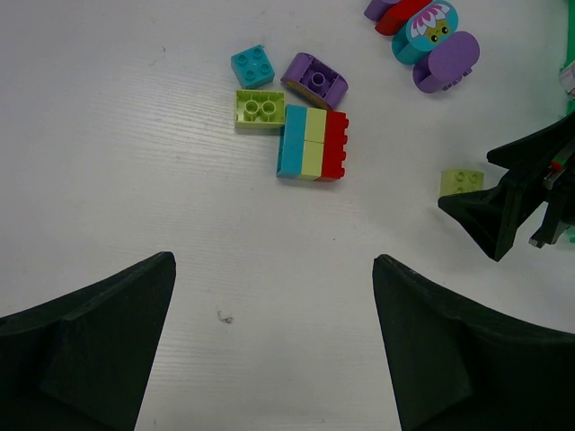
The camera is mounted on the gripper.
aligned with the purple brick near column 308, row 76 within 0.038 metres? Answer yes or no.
no
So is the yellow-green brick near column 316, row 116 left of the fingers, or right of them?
right
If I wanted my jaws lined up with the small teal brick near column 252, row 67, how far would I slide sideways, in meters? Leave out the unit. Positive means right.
-0.025
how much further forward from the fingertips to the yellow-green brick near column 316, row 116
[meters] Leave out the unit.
0.200
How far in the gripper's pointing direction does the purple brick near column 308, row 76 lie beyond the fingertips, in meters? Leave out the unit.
0.243
